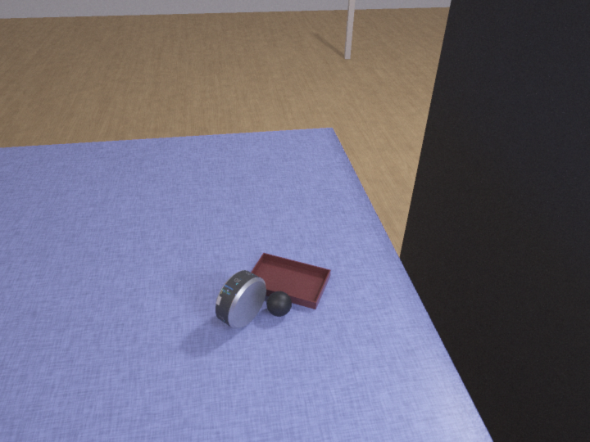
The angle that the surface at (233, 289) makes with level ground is 25 degrees.
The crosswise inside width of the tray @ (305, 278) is 3.1in.
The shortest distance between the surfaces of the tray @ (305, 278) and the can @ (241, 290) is 0.7in.
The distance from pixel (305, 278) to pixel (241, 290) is 6.5in.
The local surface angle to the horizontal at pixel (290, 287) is 0 degrees.
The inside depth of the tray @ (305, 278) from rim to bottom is 0.5in.
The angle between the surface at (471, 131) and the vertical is 0 degrees.
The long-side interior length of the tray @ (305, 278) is 4.8in.
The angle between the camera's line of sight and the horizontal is 37 degrees.
